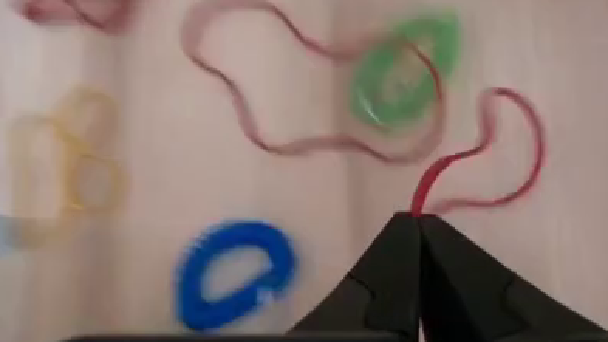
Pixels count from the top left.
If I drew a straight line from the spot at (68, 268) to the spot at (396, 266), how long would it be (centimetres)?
22.8
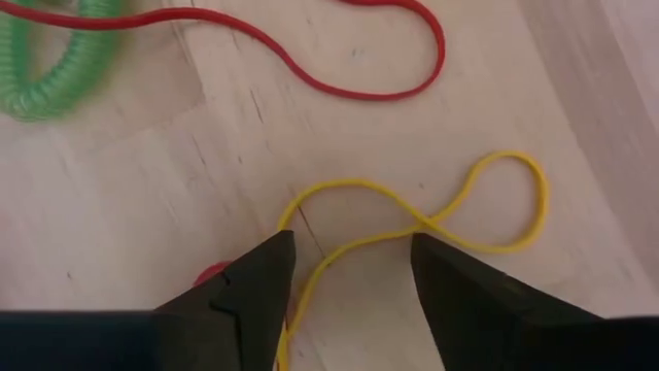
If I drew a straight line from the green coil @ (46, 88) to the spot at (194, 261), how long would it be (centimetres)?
7.1
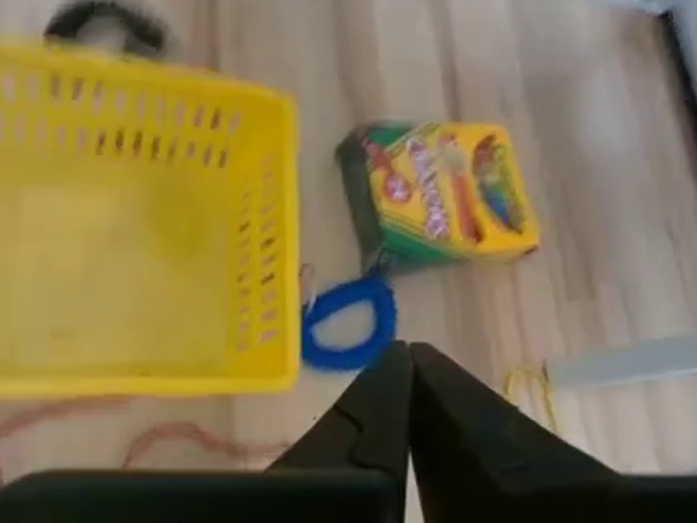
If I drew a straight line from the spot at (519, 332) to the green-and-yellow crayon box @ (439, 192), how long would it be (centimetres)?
9.6
